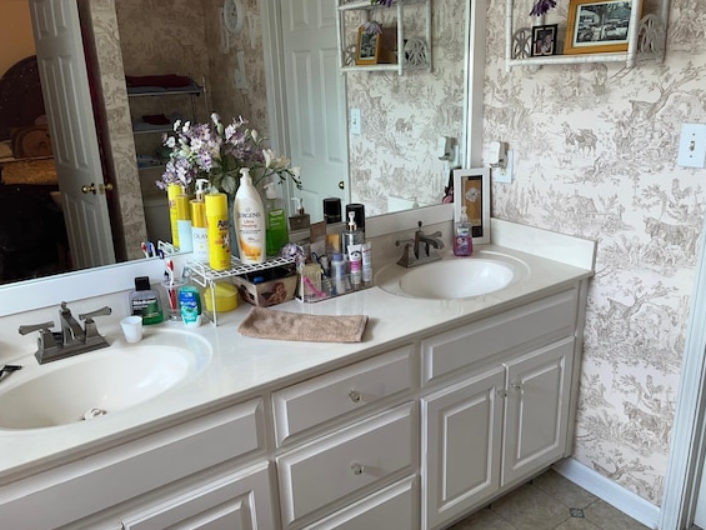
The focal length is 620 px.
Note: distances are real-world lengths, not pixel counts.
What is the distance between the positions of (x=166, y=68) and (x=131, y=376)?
0.80 meters

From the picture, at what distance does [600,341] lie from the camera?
208 centimetres

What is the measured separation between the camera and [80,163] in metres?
1.61

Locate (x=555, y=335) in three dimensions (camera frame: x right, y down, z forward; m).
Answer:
(0.67, 0.23, 2.03)

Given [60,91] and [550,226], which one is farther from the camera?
[550,226]

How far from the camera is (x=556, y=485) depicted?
2256 mm

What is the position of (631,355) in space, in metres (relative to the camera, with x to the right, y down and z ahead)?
(0.90, 0.29, 1.99)

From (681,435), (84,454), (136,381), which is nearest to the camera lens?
(84,454)

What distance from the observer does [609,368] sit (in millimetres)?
2072

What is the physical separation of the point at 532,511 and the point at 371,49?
5.49 feet

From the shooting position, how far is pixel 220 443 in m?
1.35

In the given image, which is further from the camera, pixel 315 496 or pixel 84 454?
pixel 315 496

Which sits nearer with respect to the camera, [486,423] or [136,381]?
[136,381]

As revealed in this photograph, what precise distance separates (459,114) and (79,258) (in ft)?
4.51

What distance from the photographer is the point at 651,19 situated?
167cm

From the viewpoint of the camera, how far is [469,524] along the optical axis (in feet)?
6.81

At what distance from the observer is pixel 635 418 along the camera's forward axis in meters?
2.02

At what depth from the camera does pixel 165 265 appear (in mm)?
1721

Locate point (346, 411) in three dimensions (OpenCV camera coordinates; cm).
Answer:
(-2, 37, 156)

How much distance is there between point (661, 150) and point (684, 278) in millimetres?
377

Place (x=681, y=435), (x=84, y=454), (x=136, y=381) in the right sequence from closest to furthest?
(x=84, y=454) → (x=136, y=381) → (x=681, y=435)

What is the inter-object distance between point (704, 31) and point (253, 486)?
1616 mm

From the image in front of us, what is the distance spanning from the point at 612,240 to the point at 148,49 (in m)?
1.47
